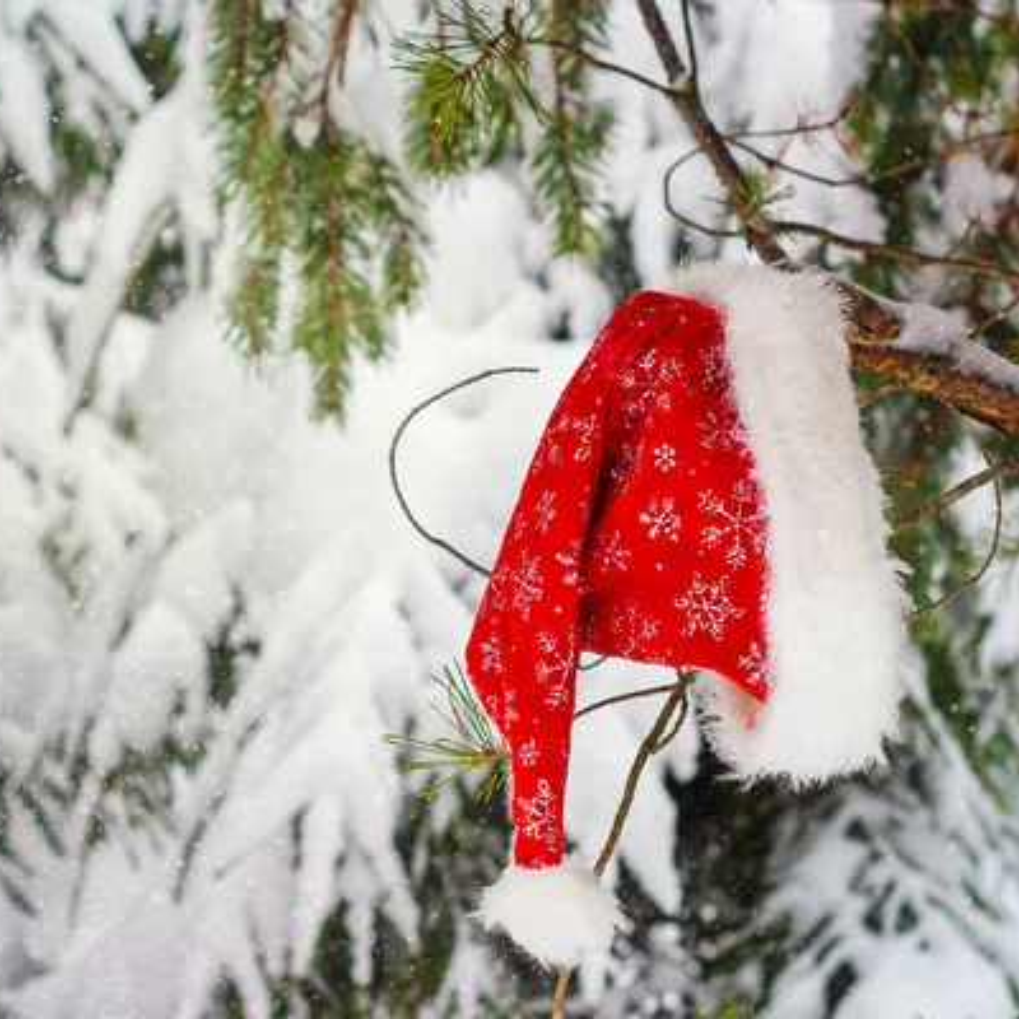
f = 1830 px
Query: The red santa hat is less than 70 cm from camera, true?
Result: no
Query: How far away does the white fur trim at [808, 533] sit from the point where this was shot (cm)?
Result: approximately 92.1 cm
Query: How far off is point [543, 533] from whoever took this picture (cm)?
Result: approximately 100.1 cm
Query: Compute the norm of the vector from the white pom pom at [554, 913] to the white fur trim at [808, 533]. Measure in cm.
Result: approximately 24.9 cm
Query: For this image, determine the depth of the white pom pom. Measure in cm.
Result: approximately 99.4 cm
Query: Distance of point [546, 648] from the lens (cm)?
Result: approximately 98.8 cm
